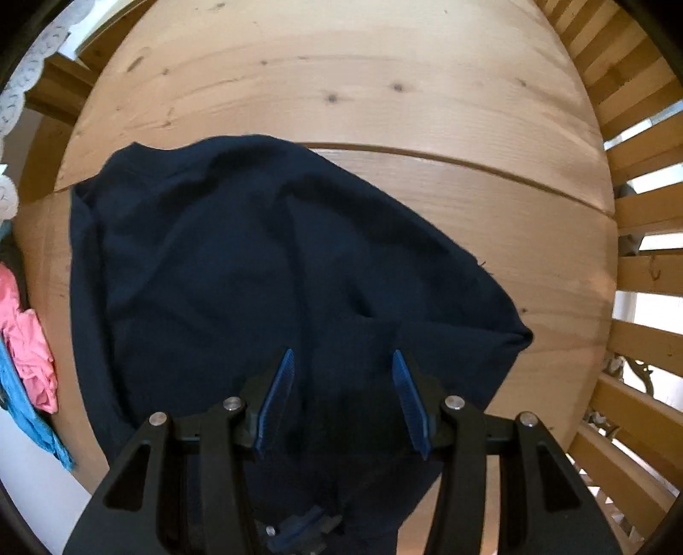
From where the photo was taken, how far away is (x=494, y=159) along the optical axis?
0.415 feet

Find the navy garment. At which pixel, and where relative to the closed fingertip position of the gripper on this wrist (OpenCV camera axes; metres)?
(256, 265), offset (-0.046, -0.047, 0.009)

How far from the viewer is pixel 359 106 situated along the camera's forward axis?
0.136m

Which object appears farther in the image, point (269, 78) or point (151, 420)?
point (269, 78)

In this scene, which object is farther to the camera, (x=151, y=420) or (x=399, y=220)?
(x=399, y=220)

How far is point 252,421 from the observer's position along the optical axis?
0.069m

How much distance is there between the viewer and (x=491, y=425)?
0.220ft

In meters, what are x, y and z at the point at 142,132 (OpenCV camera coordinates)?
(-0.186, -0.144, 0.166)

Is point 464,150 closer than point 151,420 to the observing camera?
No

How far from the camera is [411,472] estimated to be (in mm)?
121

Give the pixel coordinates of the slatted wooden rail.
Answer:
(649, 273)

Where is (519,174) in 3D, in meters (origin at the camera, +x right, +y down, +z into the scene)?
(0.112, -0.068, 0.125)

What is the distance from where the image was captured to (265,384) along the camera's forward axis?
8.7 cm

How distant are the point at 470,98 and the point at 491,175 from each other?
2.31 inches

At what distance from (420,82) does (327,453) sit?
9.29 inches

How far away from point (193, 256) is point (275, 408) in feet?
0.352

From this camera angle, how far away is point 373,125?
0.136 metres

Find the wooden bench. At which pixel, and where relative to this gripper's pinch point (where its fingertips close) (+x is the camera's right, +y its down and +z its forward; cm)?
(342, 77), offset (0.1, -17.5, 0.7)

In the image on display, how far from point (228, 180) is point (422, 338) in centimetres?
14.4

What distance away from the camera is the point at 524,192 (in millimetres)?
125
